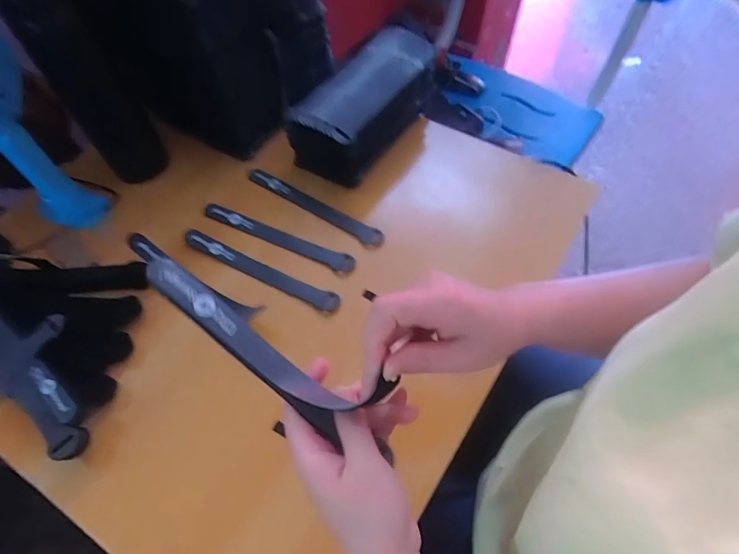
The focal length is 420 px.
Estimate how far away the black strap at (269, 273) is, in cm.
46.5
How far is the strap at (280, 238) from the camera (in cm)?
48.6
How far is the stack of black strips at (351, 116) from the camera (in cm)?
51.9
